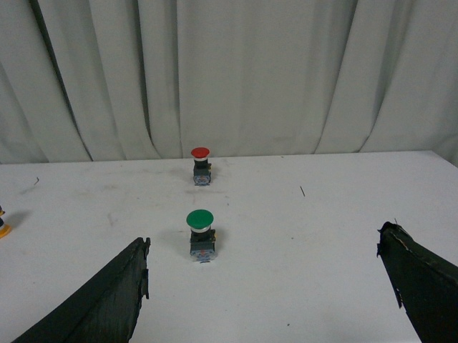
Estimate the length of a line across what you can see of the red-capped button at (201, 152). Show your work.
Actual size ~ 3.6 cm
Edge pixels: (191, 152), (209, 152)
Size in the image = 209 - 191 = 18 px
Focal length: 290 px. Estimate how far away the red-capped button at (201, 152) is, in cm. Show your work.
Distance = focal length * actual size / size in the image = 290 * 3.6 / 18 = 58.0 cm
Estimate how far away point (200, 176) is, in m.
0.600
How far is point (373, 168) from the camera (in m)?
0.662
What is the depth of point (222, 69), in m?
0.584
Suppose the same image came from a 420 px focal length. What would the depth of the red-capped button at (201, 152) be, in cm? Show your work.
Distance = focal length * actual size / size in the image = 420 * 3.6 / 18 = 84.0 cm
